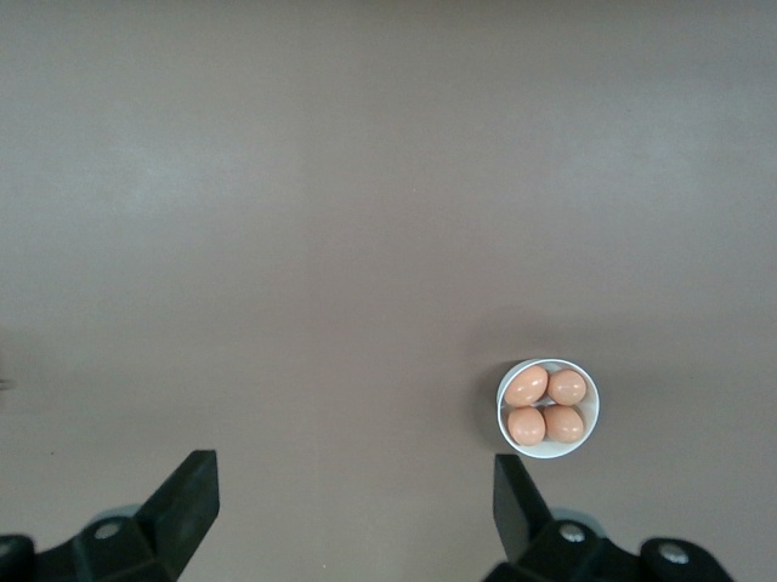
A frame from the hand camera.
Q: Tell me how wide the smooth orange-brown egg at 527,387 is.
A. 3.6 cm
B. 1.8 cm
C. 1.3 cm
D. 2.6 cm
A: A.
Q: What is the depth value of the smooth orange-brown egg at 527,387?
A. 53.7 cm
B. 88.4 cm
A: A.
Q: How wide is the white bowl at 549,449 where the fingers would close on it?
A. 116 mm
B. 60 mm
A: A.
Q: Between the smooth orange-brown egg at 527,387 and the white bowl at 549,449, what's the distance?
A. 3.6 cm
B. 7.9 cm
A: B.
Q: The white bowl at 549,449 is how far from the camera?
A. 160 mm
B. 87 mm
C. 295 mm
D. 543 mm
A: D.
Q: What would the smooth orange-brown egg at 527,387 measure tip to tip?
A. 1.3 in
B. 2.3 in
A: B.
